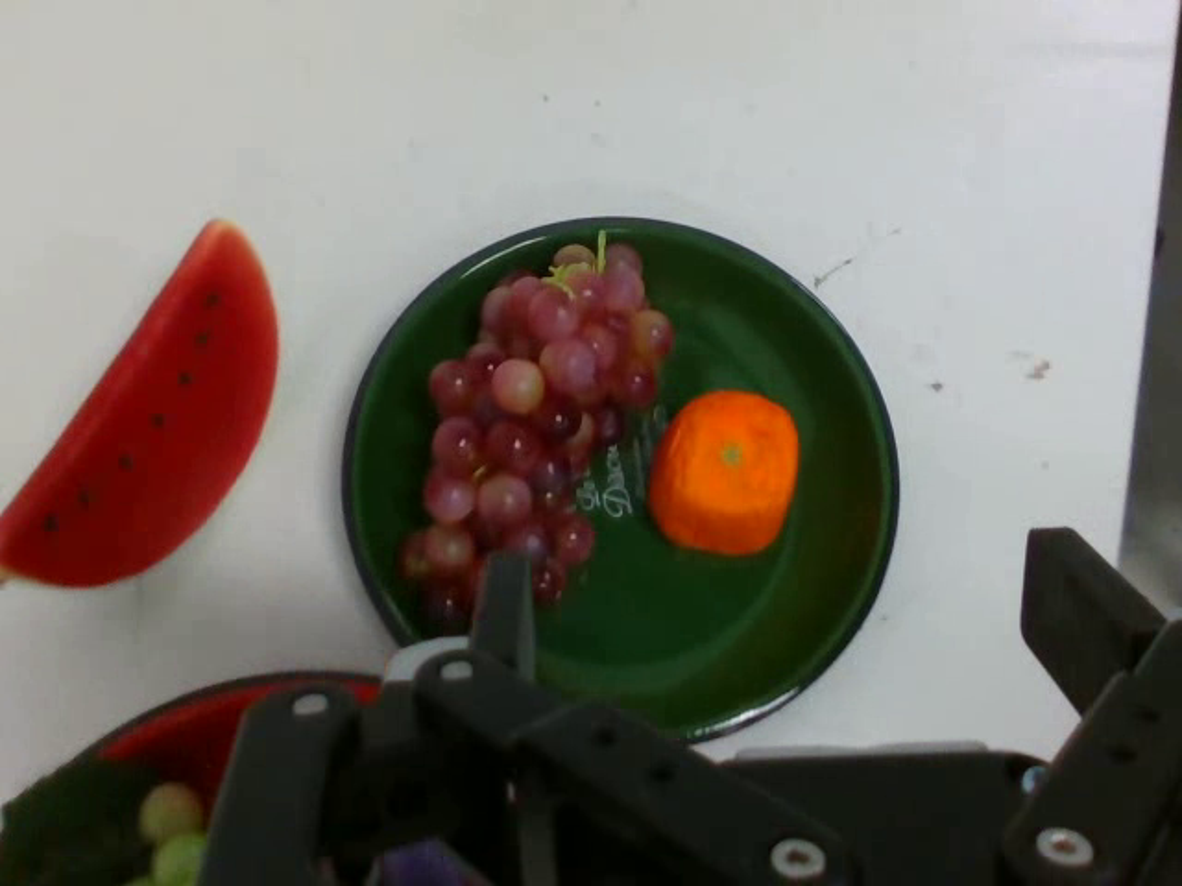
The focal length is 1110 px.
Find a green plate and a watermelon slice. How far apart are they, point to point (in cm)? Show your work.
Green plate: at (813, 626), depth ≈ 44.0 cm
Watermelon slice: at (139, 418), depth ≈ 41.0 cm
Difference across the image ≈ 26.5 cm
Depth difference = 44.0 - 41.0 = 3.0 cm
Straight-line distance = √(difference across the image² + depth difference²) = √(26.5² + 3.0²) = 26.7 cm
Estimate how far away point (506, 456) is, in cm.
41.6
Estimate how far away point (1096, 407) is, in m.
0.502
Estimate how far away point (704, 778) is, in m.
0.104
